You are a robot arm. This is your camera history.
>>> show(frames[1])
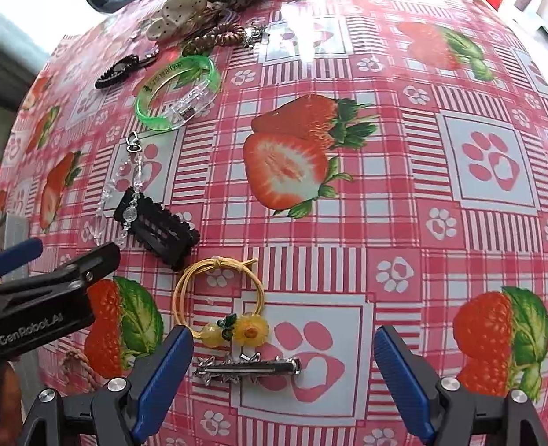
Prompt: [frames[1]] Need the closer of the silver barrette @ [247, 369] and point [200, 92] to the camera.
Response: silver barrette @ [247, 369]

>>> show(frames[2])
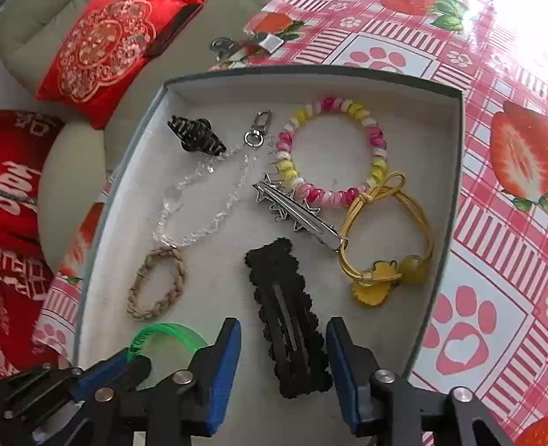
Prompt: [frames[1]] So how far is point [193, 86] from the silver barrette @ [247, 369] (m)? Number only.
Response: 0.218

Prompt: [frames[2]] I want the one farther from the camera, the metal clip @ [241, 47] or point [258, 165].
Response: metal clip @ [241, 47]

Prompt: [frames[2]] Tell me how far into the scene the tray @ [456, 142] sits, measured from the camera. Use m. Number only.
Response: 0.102

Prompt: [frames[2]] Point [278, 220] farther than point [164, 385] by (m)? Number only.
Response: 0.083

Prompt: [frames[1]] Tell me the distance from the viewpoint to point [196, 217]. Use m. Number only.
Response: 0.166

